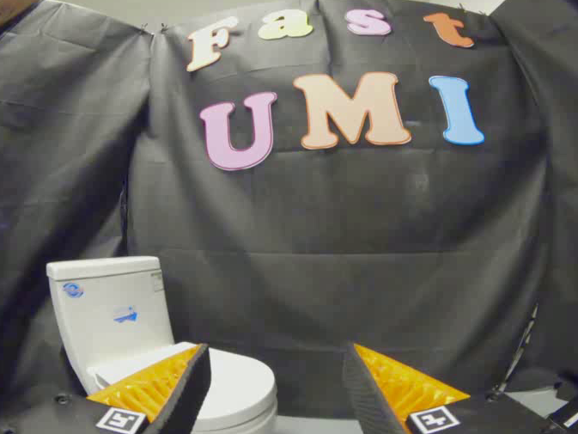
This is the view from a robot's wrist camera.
I'd like the distance from the camera to the spot at 286,167. Give it in meters. Leave out the unit.
0.864
Which would the camera see as farther away: the spot at 448,76 or the spot at 104,187?
spot at 104,187
Depth reading at the spot at 289,367? Give it in meters. Leave out the unit.
0.822
Estimate how far from the lens the spot at 378,345 is. Give it in meters. Leave out the unit.
0.766
Where along the depth axis is the spot at 342,230, counting from the camera? Give it in meters. Leave out the unit.
0.819
How far is the spot at 427,115 from where the picture was taken? Give it in meters. Leave out the unit.
0.757
Please give distance of the spot at 289,367 from the spot at 286,167. Give it in meters. Leave out the unit.
0.758
